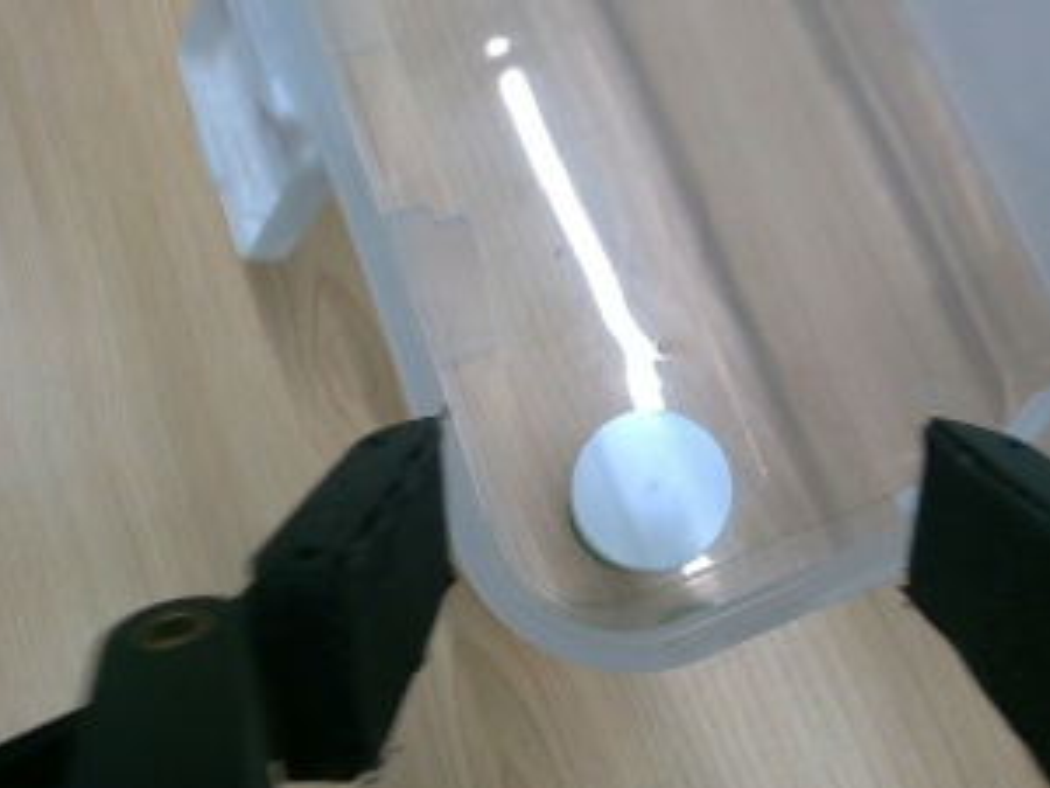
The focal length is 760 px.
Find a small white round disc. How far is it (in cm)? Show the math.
Pixel: (649, 485)
Edges: (651, 411), (651, 569)
Apparent size = 569 − 411 = 158 px
Actual size ≈ 3.9 cm
Distance = focal length × actual size ÷ apparent size = 760 × 3.9 ÷ 158 = 18.8 cm
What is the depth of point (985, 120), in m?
0.28
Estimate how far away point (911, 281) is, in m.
0.27
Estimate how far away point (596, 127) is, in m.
0.27
